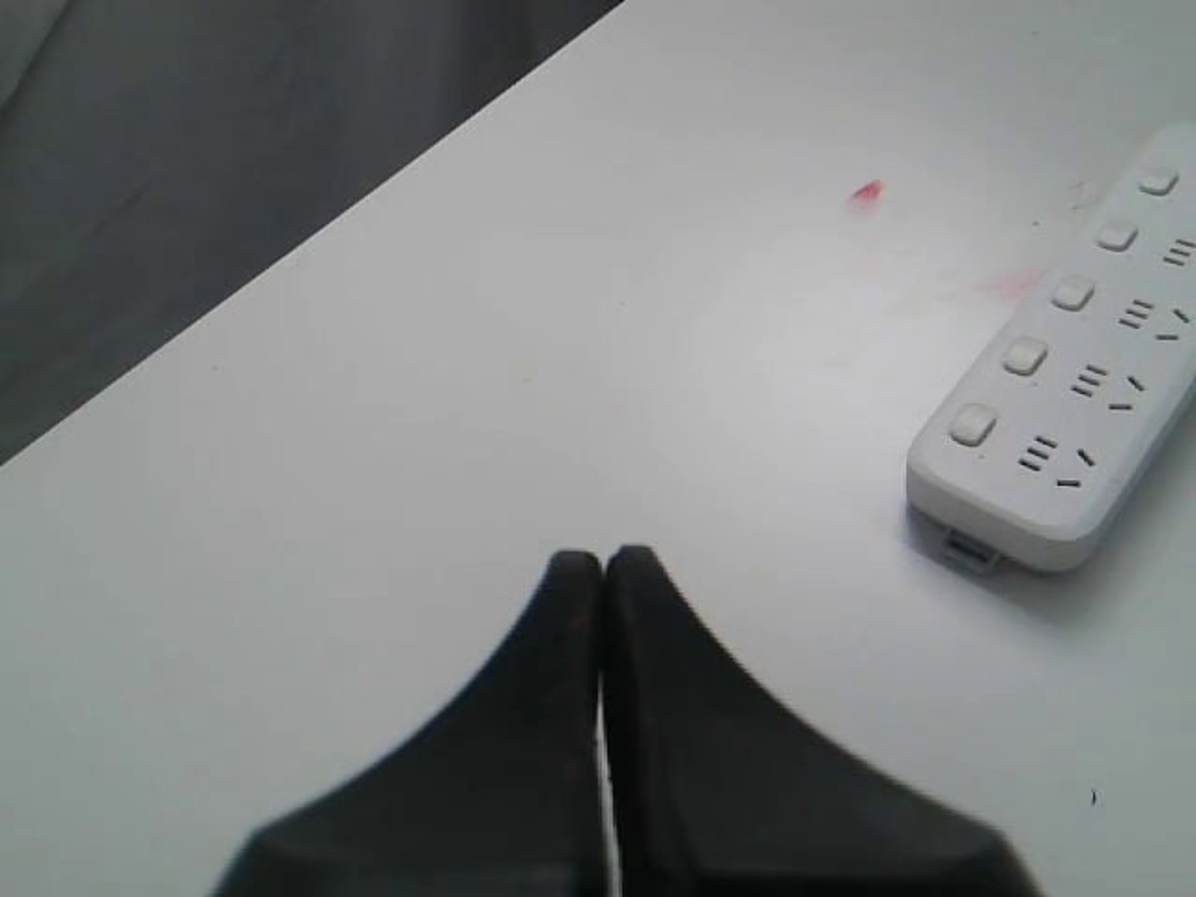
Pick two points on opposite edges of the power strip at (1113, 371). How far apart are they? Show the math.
True size: about 7.7 cm
Edges: (1023, 301), (1176, 421)
Size in pixels = sqrt((1176 - 1023)^2 + (421 - 301)^2) = 194 px
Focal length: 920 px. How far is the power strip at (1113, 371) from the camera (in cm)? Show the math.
Distance = focal length * true size / size in pixels = 920 * 7.7 / 194 = 36.5 cm
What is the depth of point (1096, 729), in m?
0.315
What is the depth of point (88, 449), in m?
0.535
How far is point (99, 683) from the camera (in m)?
0.423
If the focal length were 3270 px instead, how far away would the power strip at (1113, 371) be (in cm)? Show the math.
Distance = focal length * true size / size in pixels = 3270 * 7.7 / 194 = 129.8 cm
